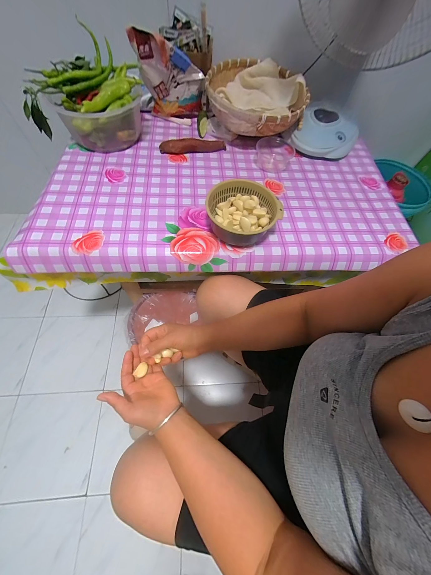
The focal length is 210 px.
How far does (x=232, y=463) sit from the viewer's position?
12.33 inches

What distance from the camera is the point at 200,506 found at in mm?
275

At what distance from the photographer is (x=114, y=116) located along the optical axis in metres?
0.510

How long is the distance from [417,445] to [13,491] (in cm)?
107.9

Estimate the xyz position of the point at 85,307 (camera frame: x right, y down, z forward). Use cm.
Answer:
(-58.4, 8.8, 95.1)

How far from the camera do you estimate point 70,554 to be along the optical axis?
619 mm

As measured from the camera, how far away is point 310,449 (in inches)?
9.14

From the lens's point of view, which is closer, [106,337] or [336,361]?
[336,361]

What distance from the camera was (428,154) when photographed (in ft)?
3.329

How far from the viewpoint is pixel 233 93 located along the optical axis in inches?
27.45

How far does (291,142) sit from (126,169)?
1.669ft

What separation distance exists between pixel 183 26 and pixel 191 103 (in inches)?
6.42

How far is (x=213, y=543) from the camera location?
255 millimetres

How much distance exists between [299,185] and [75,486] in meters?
1.168

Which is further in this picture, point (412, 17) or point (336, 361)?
point (412, 17)

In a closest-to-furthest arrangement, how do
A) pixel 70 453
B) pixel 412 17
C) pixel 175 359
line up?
pixel 175 359 < pixel 412 17 < pixel 70 453

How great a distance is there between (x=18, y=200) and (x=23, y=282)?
0.910 m

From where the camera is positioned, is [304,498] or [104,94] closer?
[304,498]

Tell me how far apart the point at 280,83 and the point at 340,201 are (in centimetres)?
46.1

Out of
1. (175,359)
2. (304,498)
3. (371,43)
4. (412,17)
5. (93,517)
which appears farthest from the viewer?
(93,517)

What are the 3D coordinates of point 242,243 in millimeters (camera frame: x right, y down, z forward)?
(61, -100, 480)

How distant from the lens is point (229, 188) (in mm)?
491

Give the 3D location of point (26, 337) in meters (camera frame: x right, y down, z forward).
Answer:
(-0.795, 0.209, 0.887)
